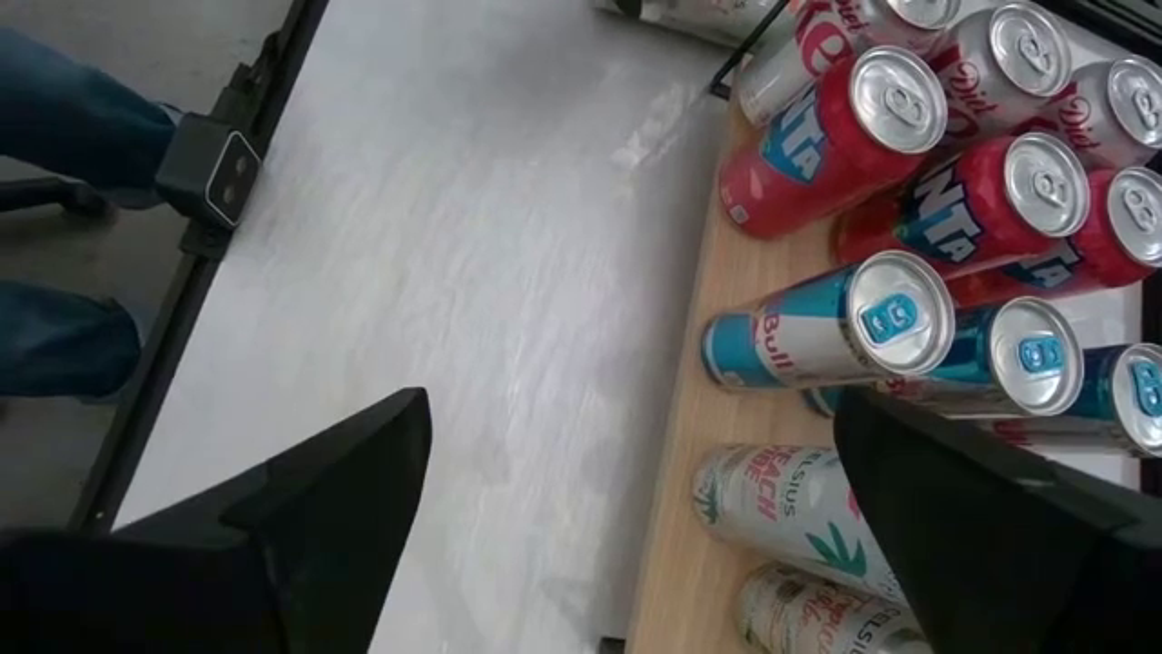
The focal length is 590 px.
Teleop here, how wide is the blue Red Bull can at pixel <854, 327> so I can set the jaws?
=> 0.047 m
